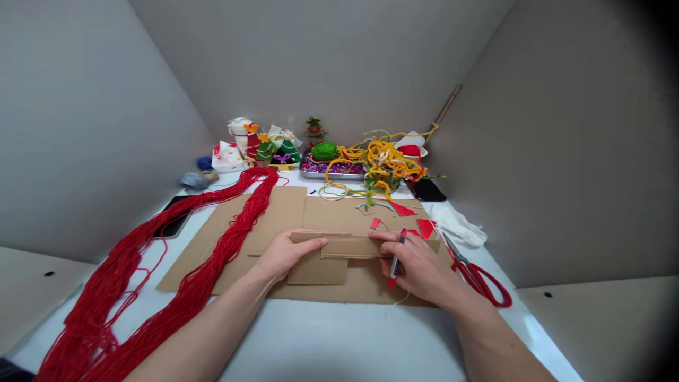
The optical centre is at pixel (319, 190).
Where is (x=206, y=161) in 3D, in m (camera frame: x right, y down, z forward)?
(-0.361, -0.125, 0.530)

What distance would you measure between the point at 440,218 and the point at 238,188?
0.525 metres

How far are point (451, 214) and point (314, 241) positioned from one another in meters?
0.380

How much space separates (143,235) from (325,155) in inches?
20.24

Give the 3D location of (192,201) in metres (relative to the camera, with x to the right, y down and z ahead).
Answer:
(-0.314, 0.035, 0.410)

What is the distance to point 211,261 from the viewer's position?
0.290m

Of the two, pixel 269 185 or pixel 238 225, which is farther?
pixel 269 185

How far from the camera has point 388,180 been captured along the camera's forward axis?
464mm

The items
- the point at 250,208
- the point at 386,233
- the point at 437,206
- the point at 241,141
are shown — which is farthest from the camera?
the point at 241,141

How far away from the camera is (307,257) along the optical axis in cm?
27.6

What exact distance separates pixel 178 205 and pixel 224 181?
0.151 meters

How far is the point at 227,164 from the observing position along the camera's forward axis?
0.523 metres

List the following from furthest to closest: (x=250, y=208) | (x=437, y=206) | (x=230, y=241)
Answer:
(x=437, y=206) → (x=250, y=208) → (x=230, y=241)

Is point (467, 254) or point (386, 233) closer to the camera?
point (386, 233)

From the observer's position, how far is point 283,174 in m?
0.541

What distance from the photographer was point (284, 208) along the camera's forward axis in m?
0.417

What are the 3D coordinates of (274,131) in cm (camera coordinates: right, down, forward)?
(-14.6, -25.8, 53.6)

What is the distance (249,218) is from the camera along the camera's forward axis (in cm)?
36.7

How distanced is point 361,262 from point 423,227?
7.30 inches

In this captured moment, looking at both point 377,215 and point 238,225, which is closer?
point 238,225

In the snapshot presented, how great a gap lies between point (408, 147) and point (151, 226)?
71.7cm

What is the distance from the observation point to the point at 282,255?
24.0 cm

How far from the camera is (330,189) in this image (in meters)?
0.485
